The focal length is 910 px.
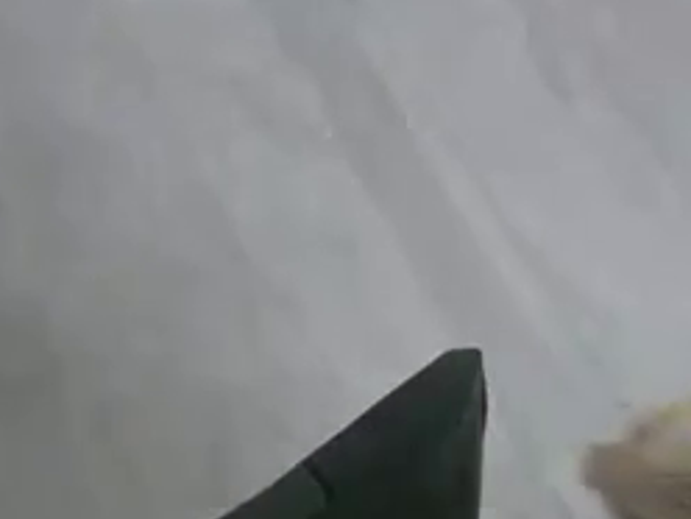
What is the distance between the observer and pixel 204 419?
0.552ft

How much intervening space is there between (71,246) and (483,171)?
0.08 m

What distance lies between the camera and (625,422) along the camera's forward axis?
148 millimetres

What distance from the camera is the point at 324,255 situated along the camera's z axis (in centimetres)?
17.7

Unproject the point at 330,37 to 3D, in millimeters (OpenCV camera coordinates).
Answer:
(-3, -48, 200)

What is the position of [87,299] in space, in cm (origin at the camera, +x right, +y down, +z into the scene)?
(-4.7, 0.7, 18.5)

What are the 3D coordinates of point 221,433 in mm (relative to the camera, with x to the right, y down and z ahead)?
(-20, 30, 166)

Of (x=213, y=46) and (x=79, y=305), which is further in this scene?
(x=213, y=46)

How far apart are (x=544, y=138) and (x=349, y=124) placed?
0.131 feet

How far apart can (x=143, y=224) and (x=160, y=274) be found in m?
0.01

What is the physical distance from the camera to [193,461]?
165mm

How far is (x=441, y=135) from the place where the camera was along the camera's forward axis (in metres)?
0.18

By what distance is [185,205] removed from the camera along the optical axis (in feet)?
0.62

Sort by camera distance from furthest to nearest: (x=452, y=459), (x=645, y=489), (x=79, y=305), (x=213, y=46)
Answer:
(x=213, y=46) → (x=79, y=305) → (x=645, y=489) → (x=452, y=459)

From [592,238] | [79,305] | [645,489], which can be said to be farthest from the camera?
[79,305]

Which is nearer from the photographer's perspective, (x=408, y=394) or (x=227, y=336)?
(x=408, y=394)

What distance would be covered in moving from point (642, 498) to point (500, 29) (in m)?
0.10

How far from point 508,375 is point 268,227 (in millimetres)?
56

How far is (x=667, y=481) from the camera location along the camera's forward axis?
0.434ft

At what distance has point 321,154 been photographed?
0.19m

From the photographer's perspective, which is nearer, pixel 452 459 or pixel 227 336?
pixel 452 459

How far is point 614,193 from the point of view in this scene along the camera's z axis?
6.58 inches
